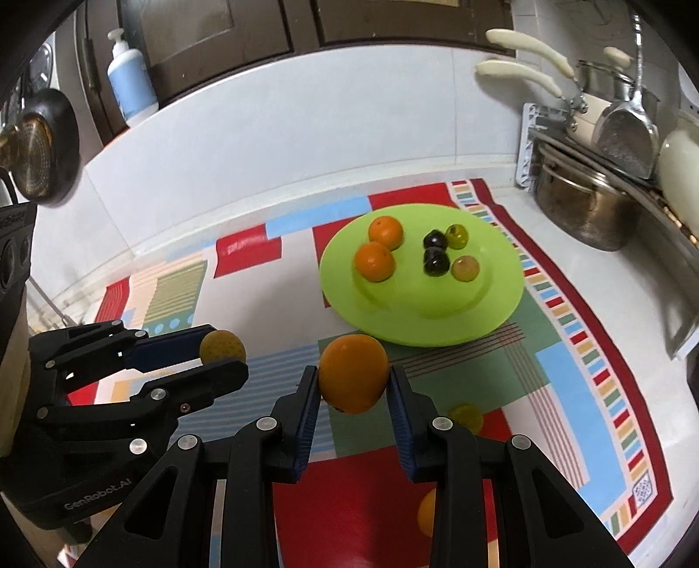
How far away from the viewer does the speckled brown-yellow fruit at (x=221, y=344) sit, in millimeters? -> 123 mm
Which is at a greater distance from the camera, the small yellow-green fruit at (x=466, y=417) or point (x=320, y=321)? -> Point (x=320, y=321)
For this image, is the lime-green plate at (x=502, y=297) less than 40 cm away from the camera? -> Yes
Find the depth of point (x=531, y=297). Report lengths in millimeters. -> 242 mm
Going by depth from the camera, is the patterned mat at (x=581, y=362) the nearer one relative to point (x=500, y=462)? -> No
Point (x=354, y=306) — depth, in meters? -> 0.249 m
